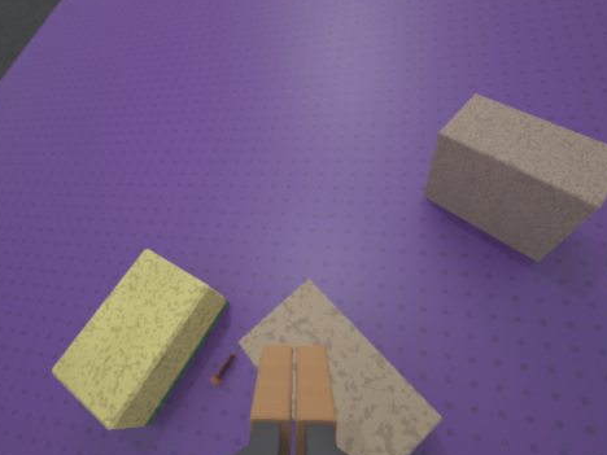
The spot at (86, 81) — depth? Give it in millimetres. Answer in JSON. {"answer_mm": 399}
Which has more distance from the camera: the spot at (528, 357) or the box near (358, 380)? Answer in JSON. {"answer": "spot at (528, 357)"}
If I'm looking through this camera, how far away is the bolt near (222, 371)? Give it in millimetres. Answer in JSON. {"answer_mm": 205}
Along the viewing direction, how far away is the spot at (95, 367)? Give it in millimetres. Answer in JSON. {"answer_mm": 186}
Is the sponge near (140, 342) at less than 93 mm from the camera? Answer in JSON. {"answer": false}
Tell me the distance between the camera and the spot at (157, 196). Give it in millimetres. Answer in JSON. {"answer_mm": 290}
